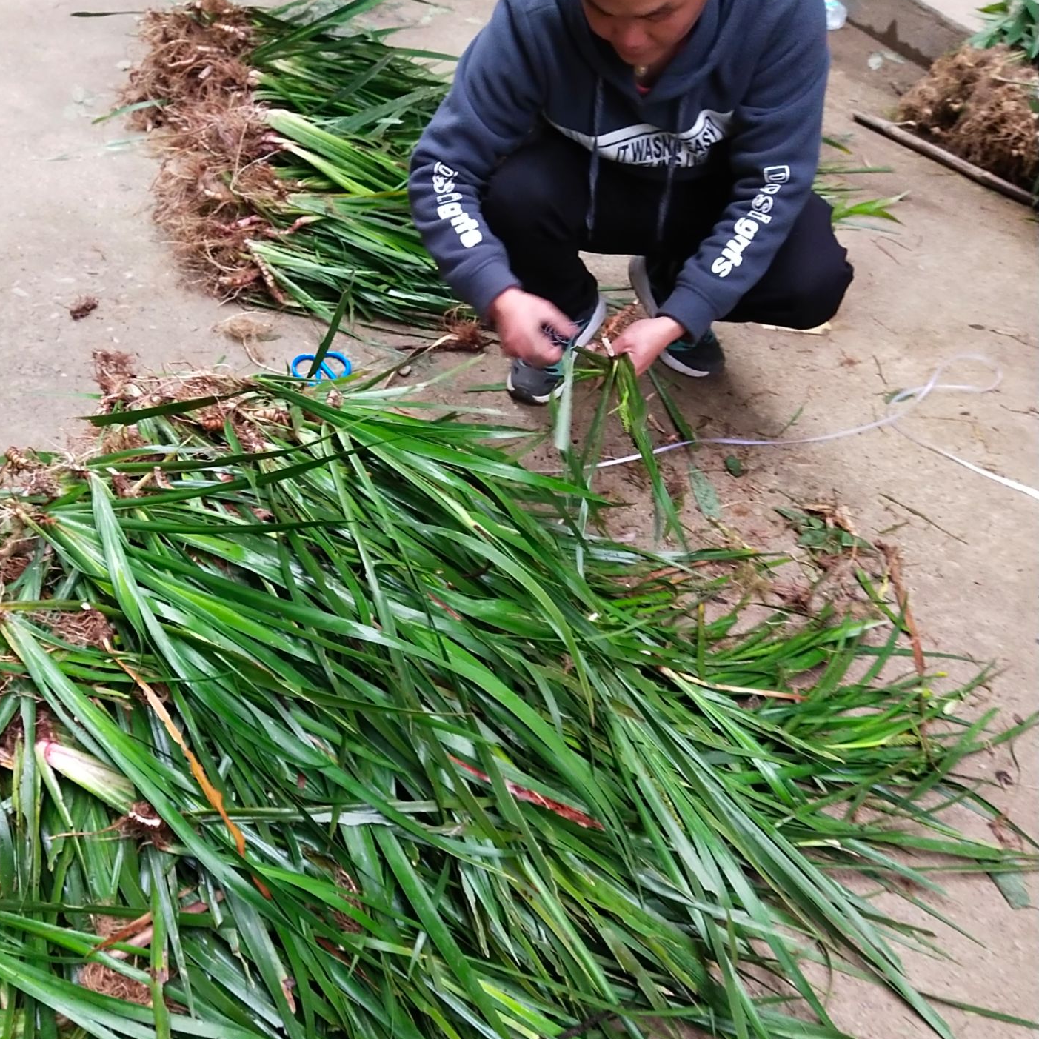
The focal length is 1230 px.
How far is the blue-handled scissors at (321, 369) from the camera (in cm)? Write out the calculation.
Edges: (288, 368), (353, 366)
Actual size across the view ≈ 11.9 cm
Size in the image = sqrt((353 - 288)^2 + (368 - 366)^2) = 65 px
Depth = focal length * actual size / size in the image = 1230 * 11.9 / 65 = 225.2 cm
